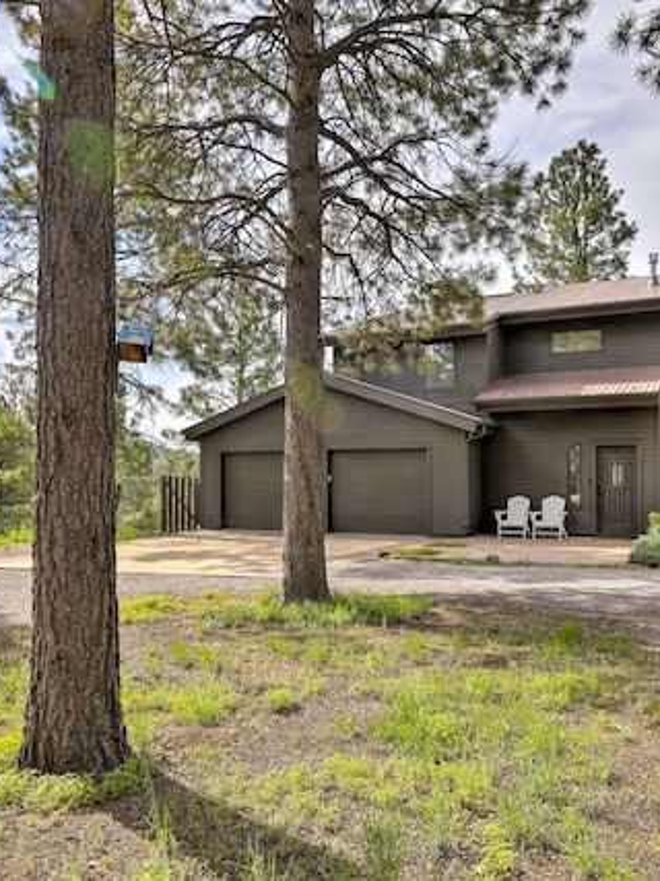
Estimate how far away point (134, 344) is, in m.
3.129
